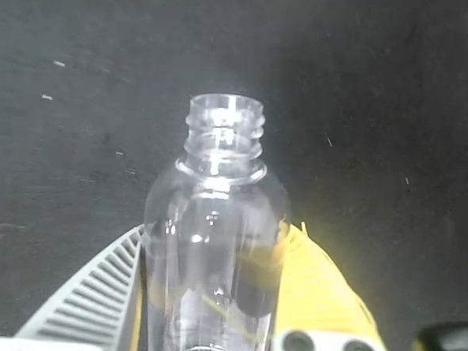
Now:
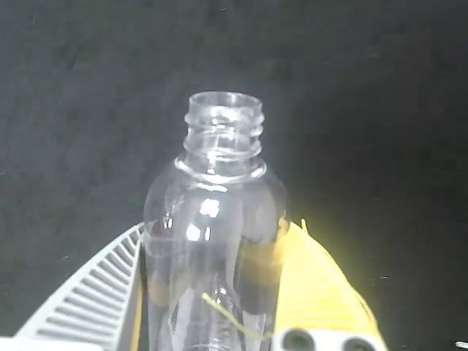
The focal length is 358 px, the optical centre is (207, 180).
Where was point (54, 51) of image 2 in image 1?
out of view
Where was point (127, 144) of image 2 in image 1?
[301, 100]
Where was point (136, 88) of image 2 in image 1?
[328, 8]
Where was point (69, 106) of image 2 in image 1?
[214, 43]
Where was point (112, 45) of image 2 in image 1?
out of view
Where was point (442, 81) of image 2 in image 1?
out of view
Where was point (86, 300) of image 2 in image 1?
on the gripper
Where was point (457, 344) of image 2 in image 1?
out of view
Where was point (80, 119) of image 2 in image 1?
[229, 64]
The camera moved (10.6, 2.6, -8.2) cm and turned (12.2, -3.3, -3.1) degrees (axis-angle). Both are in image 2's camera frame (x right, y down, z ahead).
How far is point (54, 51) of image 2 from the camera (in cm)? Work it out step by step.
In image 1: out of view, so can't triangulate
Depth ≈ 23.5 cm
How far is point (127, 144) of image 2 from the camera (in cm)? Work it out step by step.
In image 1: (301, 100)
Lens distortion: small
Corrected for the turn = (301, 100) rotated by (-12.2, 3.3, 3.1) degrees = (323, 183)
Shift in x = 323 - 127 = 196 px
Pixels from centre = 323 - 207 = 116 px
Depth = (focal length * move right - pixels from centre * move ahead) / shift = (358 * 10.6 - 116 * (-8.2)) / 196 = (3794.8 - (-951.2)) / 196 = 4746 / 196 = 24.2 cm
